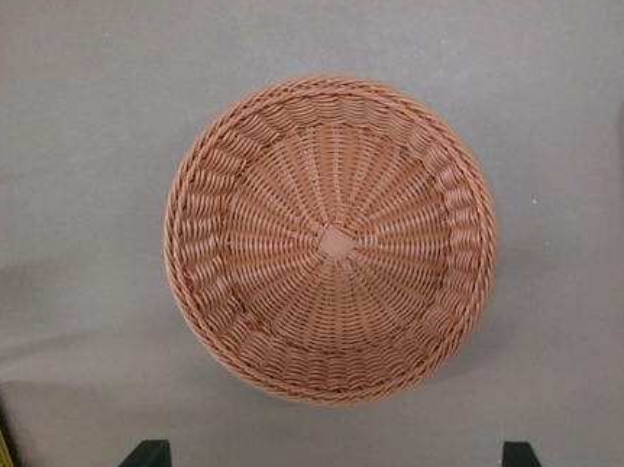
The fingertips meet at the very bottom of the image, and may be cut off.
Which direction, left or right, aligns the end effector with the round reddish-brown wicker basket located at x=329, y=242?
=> left
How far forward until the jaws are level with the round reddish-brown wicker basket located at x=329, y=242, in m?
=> 0.379
